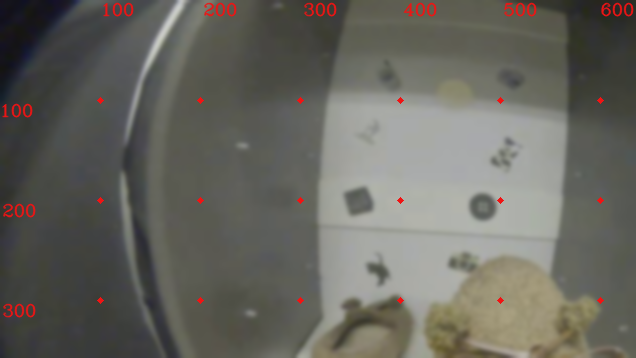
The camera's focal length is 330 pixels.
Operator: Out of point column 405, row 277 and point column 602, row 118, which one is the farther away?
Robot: Point column 405, row 277.
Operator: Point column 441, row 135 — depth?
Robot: 43.4 cm.
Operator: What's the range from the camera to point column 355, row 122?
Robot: 47.3 cm.
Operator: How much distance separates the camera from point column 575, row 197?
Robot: 32.1 cm.
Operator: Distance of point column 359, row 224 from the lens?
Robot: 45.9 cm.
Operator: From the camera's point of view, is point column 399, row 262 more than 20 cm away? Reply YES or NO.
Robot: YES.
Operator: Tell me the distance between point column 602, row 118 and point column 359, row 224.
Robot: 36.1 cm.
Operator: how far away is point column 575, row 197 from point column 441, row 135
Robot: 21.0 cm.
